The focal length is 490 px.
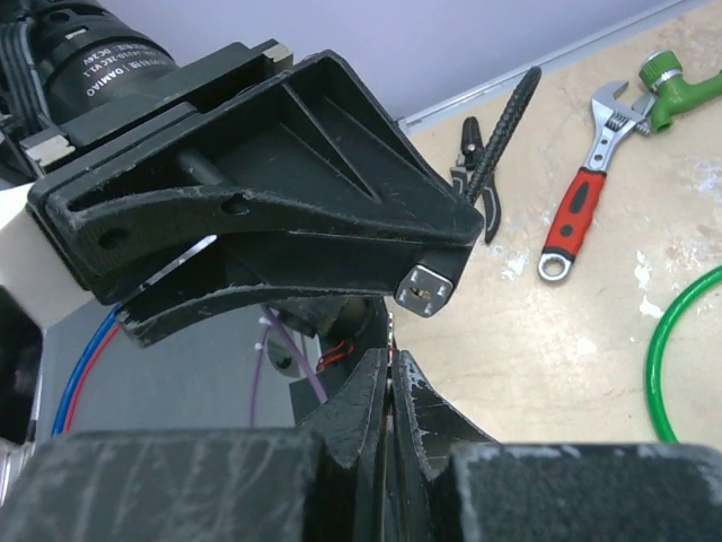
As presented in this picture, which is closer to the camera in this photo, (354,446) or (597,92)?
(354,446)

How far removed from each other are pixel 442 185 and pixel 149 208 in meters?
0.091

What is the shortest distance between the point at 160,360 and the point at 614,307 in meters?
0.539

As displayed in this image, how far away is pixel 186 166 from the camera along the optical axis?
0.466 feet

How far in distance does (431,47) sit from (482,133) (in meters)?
0.131

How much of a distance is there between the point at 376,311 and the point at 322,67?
0.399 meters

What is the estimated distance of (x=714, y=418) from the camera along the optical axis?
1.262 ft

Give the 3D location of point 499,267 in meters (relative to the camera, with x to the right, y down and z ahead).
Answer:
(0.149, -0.004, 0.517)

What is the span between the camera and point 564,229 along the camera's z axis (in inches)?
19.26

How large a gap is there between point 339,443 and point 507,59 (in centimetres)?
68.0

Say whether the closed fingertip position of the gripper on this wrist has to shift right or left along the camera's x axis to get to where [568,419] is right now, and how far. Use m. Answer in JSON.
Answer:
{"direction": "right", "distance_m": 0.180}

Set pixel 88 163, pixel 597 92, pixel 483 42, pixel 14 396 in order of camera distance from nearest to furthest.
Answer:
1. pixel 88 163
2. pixel 14 396
3. pixel 597 92
4. pixel 483 42

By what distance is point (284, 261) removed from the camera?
189mm

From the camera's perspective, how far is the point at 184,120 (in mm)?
143

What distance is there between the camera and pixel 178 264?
0.185 meters

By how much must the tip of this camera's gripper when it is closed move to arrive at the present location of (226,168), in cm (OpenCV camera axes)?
(-5.0, -5.9, 0.6)

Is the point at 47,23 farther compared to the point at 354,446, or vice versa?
the point at 47,23

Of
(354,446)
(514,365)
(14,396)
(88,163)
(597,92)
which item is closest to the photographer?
(354,446)

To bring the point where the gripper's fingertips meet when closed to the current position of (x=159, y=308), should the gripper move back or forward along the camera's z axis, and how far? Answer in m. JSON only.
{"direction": "forward", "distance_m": 0.030}

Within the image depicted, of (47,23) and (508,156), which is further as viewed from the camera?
(508,156)

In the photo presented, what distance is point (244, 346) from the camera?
59.9 cm

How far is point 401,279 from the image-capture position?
0.176 metres

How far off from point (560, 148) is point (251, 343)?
1.402 feet

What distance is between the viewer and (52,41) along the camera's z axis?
169 millimetres

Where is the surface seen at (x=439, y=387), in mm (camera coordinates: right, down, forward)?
(80, 118, 491)

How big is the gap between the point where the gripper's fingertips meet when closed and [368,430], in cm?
6.6

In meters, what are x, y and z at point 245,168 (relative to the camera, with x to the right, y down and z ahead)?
(-0.035, -0.031, 0.155)
